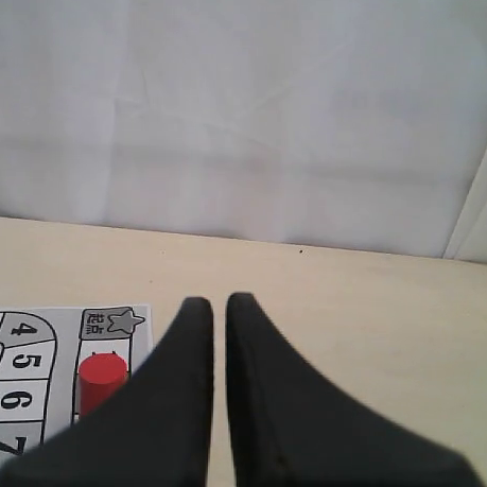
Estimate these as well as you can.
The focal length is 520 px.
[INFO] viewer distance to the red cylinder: 37 cm.
